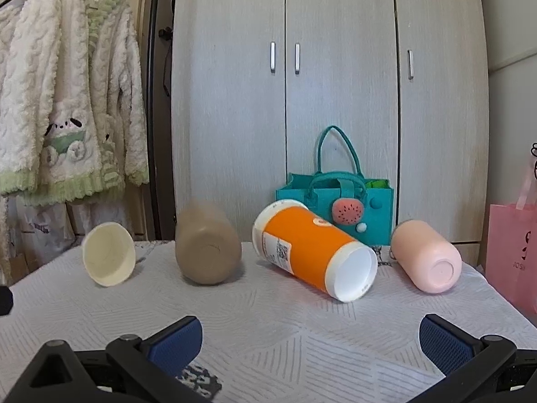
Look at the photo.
Question: After the wrist spins the camera half a turn around its viewing axis, where would the orange cup near x=291, y=238 be relative to the tan cup near x=208, y=248: right or left?
Answer: Left

Question: If the image were rotated 90 degrees clockwise, would the orange cup near x=291, y=238 be above or below the tan cup near x=208, y=248?
Answer: Below

Question: For a grab at the centre of this view, which way would the grab be too far relative to the teal bag near x=359, y=203, right or left?
Answer: Left

